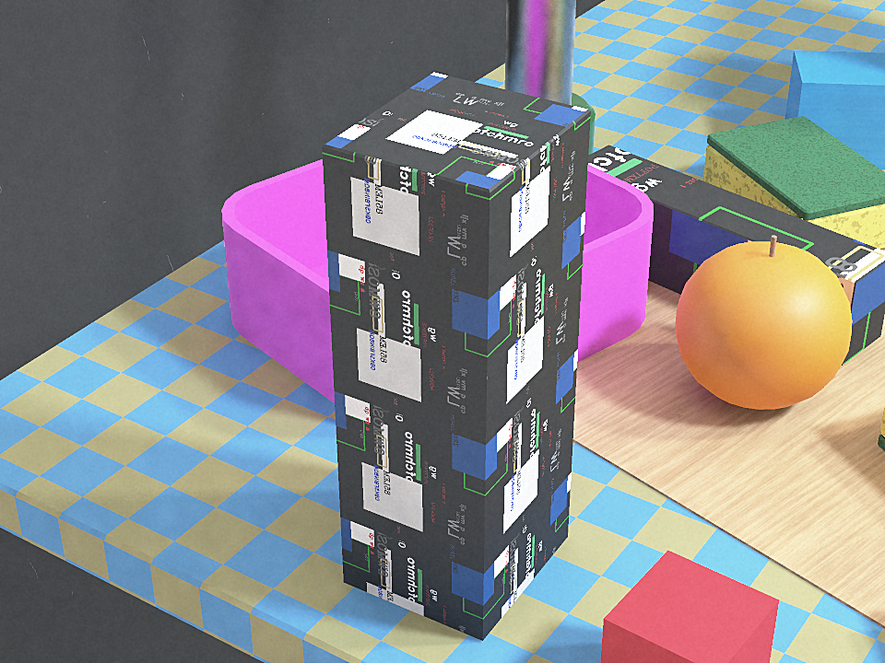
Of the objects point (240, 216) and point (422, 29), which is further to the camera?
point (422, 29)

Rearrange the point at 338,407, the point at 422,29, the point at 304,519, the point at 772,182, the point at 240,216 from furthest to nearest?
the point at 422,29 > the point at 772,182 > the point at 240,216 > the point at 304,519 > the point at 338,407

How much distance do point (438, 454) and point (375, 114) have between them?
0.13 meters

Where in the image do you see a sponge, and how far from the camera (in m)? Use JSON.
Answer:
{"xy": [801, 176], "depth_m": 0.861}

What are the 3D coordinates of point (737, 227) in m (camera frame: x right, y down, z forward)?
(0.150, -0.053, 0.785)

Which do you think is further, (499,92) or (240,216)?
(240,216)

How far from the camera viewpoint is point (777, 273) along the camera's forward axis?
0.70 metres

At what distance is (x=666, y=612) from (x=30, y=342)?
0.55 meters

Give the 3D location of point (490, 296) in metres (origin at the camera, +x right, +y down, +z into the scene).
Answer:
(0.016, -0.012, 0.523)

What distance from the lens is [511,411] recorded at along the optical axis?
0.57 metres

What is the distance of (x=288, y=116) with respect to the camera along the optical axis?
1130 mm

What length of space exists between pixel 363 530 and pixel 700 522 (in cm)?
15.3

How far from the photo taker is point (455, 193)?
1.663 ft

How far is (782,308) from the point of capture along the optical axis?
690 mm

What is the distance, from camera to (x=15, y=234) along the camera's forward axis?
0.93 meters

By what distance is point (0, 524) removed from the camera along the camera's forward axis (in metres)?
0.71

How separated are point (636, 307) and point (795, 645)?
228mm

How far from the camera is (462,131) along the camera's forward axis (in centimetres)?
53.6
